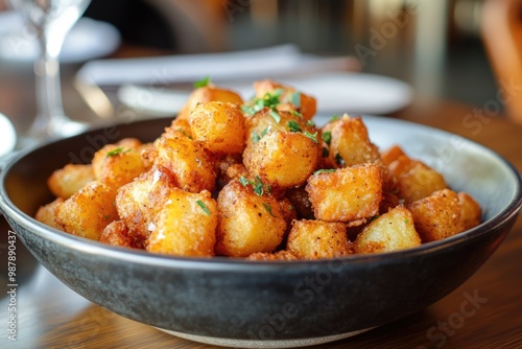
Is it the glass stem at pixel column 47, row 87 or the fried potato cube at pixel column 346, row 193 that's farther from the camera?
That's the glass stem.
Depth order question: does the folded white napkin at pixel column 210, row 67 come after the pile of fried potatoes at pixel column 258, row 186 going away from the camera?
yes
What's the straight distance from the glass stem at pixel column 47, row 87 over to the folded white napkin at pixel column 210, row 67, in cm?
Just about 17.3 centimeters.
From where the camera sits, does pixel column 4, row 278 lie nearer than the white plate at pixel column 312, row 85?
yes
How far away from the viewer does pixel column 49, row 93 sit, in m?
Approximately 0.734 meters.
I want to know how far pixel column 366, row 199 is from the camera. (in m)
Its depth is about 0.467 meters.
